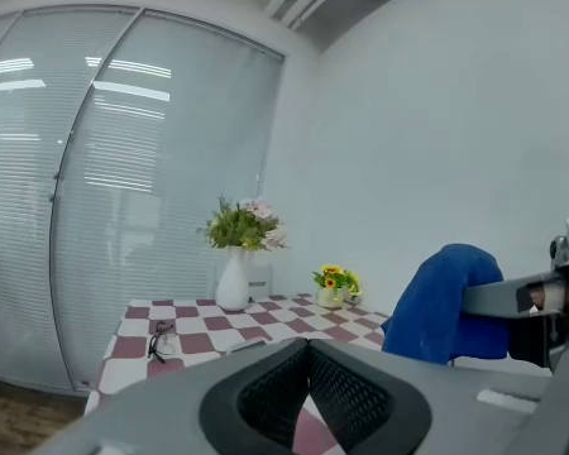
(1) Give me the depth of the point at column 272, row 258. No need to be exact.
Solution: Around 114 cm.
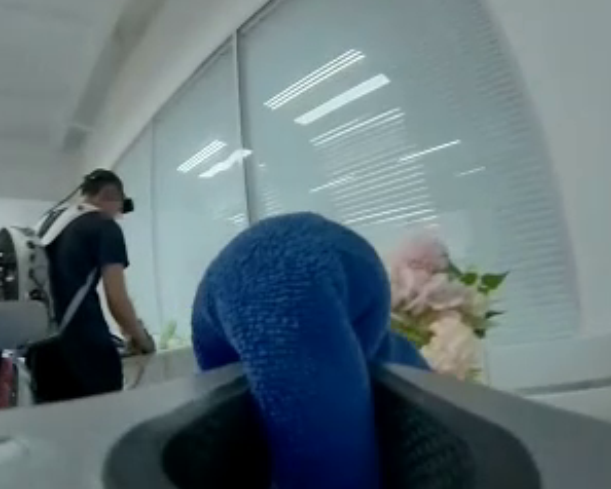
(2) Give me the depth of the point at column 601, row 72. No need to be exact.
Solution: Around 46 cm.
